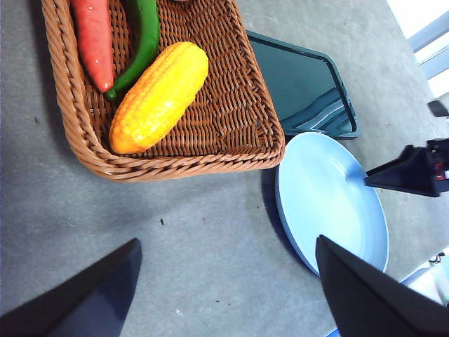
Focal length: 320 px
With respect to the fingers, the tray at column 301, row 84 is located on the right.
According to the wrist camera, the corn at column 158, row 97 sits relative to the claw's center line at 3.5 cm up.
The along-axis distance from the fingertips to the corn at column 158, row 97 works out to 15.4 cm.
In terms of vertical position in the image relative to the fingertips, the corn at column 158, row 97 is further up.
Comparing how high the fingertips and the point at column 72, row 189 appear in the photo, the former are lower.
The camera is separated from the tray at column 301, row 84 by 50.4 cm.
